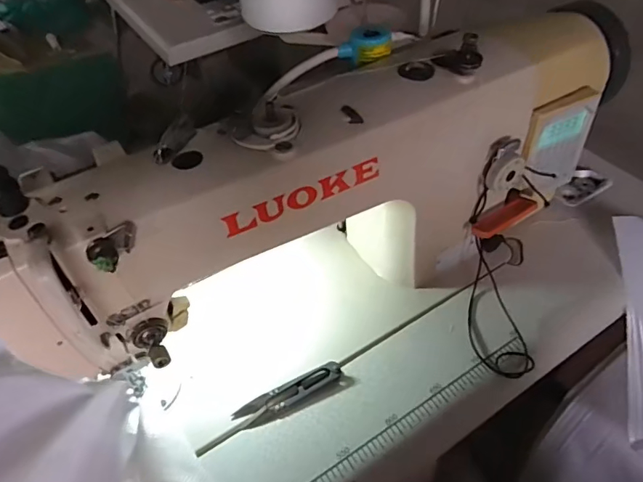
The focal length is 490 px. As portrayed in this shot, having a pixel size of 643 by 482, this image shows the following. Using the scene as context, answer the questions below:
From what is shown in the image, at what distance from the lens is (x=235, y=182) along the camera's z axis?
33.3 centimetres

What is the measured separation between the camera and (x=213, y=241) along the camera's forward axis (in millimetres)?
345

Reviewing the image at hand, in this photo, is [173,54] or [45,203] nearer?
[45,203]

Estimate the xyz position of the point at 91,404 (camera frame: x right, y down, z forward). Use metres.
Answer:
(-0.195, 0.140, 0.427)

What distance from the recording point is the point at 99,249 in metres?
0.298

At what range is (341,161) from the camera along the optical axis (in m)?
0.360

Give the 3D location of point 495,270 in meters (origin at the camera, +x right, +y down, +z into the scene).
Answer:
(0.195, 0.033, 0.535)

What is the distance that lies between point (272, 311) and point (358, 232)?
128 mm

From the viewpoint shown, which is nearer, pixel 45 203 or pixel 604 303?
pixel 45 203

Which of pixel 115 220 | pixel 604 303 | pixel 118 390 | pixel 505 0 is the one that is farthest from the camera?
pixel 505 0

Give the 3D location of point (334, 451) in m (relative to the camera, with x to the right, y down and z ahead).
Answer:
(0.011, 0.179, 0.413)

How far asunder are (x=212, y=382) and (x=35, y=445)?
0.145 meters

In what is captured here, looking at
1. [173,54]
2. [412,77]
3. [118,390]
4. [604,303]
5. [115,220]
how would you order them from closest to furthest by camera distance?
[115,220] < [412,77] < [118,390] < [604,303] < [173,54]

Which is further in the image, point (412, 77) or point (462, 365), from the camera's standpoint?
point (462, 365)

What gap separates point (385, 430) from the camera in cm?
42.0

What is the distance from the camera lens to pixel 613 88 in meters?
0.492

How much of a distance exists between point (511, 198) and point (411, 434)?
265 millimetres

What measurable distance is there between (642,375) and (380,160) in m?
0.395

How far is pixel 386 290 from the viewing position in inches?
20.52

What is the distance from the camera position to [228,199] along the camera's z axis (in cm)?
33.4

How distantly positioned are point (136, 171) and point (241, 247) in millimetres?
87

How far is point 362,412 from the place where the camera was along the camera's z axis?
1.422 feet

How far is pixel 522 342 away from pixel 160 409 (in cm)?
34.2
